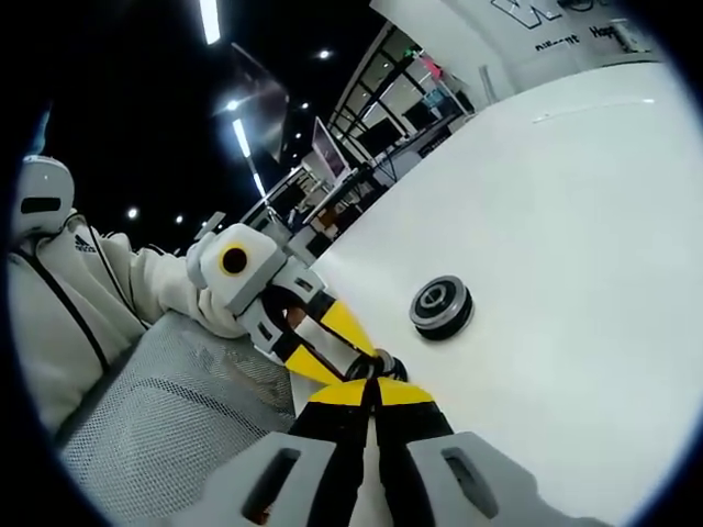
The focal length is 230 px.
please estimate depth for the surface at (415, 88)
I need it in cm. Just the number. 272.1
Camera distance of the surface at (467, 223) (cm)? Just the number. 22.1
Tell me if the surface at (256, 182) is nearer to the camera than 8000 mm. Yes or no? yes
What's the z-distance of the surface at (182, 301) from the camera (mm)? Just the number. 266
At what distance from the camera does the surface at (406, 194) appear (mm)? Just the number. 491
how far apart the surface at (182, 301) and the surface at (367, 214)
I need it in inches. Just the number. 19.5
